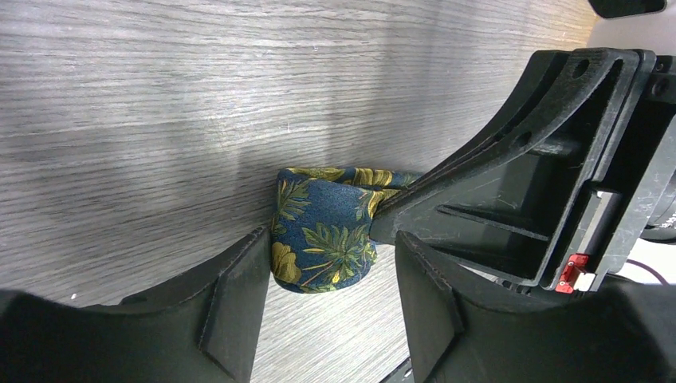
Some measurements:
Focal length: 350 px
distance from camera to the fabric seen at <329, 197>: 5 inches
